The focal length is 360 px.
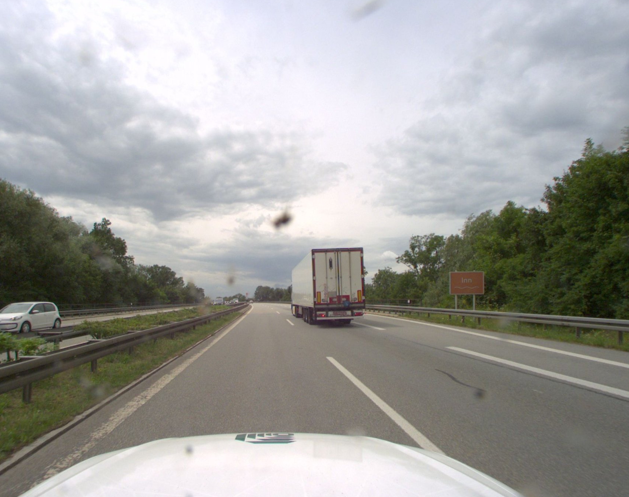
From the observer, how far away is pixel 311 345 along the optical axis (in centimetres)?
1205

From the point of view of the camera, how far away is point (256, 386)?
6146 millimetres

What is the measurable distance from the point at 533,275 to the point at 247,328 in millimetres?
16495

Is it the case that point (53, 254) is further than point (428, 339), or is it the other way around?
point (53, 254)

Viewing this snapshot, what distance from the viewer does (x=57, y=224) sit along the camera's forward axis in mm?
39545

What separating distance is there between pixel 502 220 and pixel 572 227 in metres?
9.49

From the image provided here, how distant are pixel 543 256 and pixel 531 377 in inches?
616

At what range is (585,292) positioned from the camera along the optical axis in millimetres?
15385

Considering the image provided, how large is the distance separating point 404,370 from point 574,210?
44.8 feet

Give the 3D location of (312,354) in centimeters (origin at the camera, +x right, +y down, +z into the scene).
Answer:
(-10, 300, 1008)

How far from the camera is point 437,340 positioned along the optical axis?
13158 millimetres

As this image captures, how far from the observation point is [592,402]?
5.59 m

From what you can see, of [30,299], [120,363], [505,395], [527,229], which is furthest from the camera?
[30,299]

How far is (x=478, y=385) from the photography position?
22.4 ft

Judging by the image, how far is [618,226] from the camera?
51.3 ft

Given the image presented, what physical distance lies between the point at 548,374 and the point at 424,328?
34.2 ft

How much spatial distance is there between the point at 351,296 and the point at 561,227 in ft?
35.1

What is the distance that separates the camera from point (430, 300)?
4729cm

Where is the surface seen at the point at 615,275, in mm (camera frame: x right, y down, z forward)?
(11067, 1146, 15394)

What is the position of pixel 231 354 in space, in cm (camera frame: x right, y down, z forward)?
(-246, 310, 1008)

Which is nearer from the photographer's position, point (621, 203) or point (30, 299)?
point (621, 203)

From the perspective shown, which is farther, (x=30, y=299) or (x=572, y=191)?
(x=30, y=299)

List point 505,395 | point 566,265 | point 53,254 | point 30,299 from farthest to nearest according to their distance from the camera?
1. point 53,254
2. point 30,299
3. point 566,265
4. point 505,395
